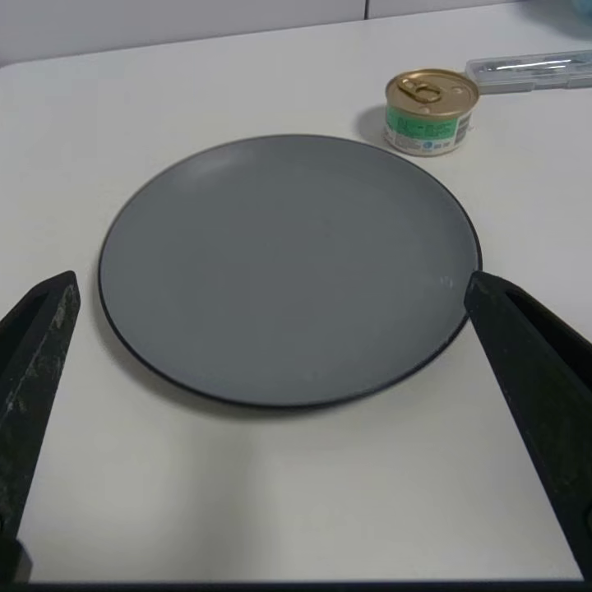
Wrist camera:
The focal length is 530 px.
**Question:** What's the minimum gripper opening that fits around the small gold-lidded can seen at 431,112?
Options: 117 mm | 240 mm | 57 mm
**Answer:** 57 mm

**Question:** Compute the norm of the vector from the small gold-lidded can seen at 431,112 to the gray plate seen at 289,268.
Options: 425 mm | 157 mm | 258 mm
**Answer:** 157 mm

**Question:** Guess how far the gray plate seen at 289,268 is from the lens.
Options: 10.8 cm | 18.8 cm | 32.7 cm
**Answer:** 32.7 cm

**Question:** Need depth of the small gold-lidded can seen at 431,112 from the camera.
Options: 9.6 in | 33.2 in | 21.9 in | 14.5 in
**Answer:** 14.5 in

